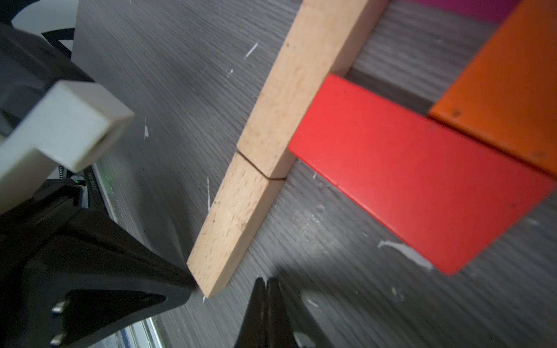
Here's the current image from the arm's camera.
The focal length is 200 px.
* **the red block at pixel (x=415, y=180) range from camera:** 54 millimetres.
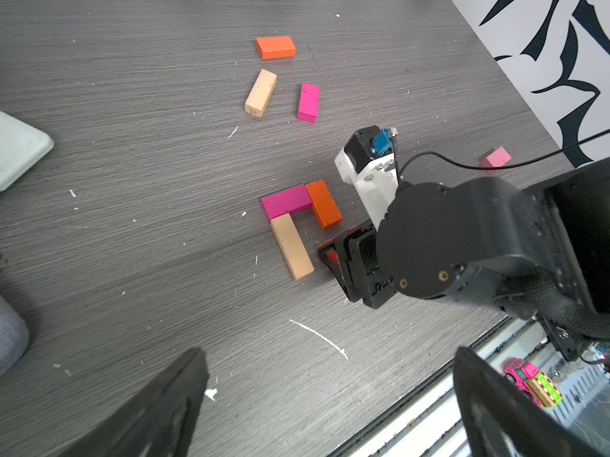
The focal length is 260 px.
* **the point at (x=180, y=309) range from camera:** 276 millimetres.
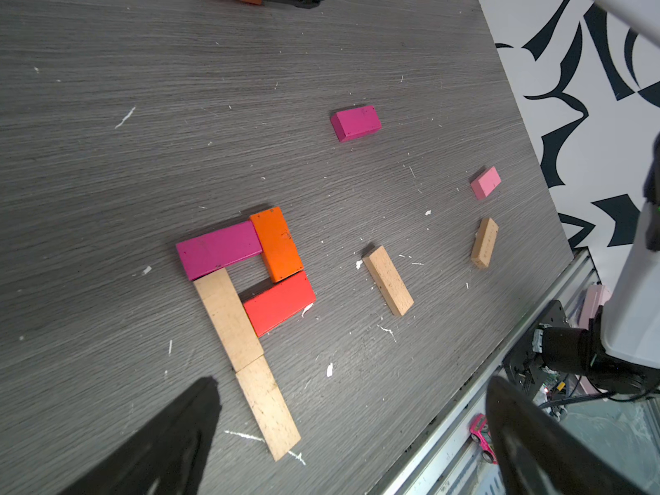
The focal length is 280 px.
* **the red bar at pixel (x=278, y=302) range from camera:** 247 millimetres.
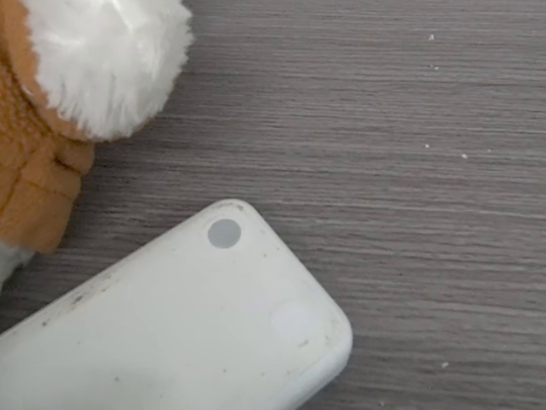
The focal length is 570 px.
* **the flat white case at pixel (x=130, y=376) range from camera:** 153 millimetres.
